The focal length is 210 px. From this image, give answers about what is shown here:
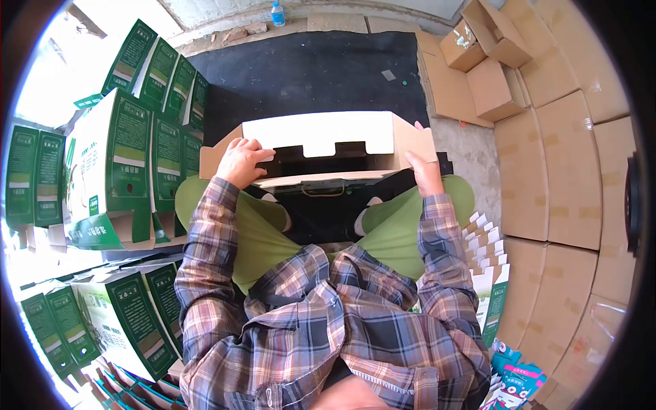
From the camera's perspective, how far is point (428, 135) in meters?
0.350

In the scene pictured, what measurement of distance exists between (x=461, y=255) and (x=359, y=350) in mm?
265

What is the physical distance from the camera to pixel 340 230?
87.8 centimetres

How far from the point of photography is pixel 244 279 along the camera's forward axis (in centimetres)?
44.3

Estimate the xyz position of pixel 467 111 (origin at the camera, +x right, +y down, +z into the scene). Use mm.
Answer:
(688, -438, 747)

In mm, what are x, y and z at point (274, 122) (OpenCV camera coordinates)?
(-108, -183, 439)

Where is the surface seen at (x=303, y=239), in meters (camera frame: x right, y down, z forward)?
(-0.068, 0.131, 0.767)

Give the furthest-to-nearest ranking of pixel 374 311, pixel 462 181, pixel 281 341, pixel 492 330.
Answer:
pixel 492 330, pixel 462 181, pixel 374 311, pixel 281 341

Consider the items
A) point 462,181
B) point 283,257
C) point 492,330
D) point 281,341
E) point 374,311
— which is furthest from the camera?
point 492,330

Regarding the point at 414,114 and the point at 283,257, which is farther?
the point at 414,114

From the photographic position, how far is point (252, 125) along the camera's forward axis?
0.443 m

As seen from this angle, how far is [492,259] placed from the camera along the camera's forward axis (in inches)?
27.11

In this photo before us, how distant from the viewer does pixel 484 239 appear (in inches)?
28.50

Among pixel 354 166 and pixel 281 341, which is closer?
pixel 281 341

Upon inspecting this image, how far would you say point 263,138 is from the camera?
445 millimetres

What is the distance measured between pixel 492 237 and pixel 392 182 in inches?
22.24

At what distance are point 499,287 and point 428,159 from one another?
0.847 metres

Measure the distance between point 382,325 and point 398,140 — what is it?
0.368m

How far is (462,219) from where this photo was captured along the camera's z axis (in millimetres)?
378

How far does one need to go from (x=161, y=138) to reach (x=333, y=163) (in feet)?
1.892

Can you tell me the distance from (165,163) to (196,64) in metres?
0.782

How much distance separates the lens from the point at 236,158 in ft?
1.207

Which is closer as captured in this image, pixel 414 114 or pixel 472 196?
pixel 472 196
